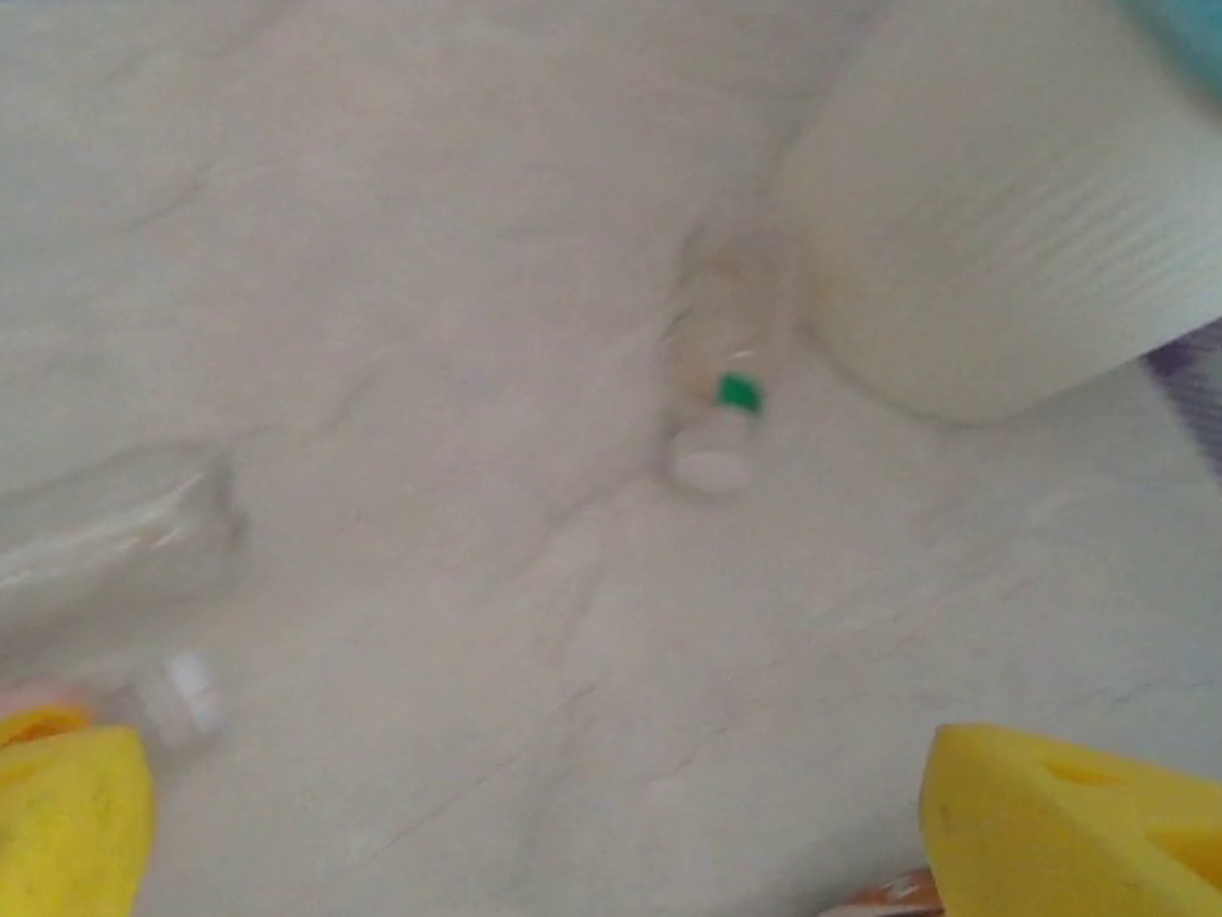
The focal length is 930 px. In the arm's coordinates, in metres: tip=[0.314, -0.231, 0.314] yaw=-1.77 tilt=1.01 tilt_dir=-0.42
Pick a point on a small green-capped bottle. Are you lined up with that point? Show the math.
Small green-capped bottle: at (710, 415)
Spot straight below the gripper: (276, 905)
Gap right in the picture ~ 0.172 m
Gap up in the picture ~ 0.207 m
Picture right, in the arm's axes = (cos(yaw), sin(yaw)) = (cos(-1.77), sin(-1.77)) = (-0.198, -0.980)
Picture up, in the arm's axes = (-sin(yaw), cos(yaw)) = (0.980, -0.198)
Move = gap right * picture right + gap up * picture up = 0.172 * (-0.198, -0.980) + 0.207 * (0.980, -0.198) = (0.169, -0.210) m
Goal = tip + move = (0.314, -0.231) + (0.169, -0.210) = (0.483, -0.441) m
Length of the move = sqrt(0.169**2 + (-0.210)**2) = 0.270 m
Lined up (within 0.02 m)? 0.270 >= 0.02, so no
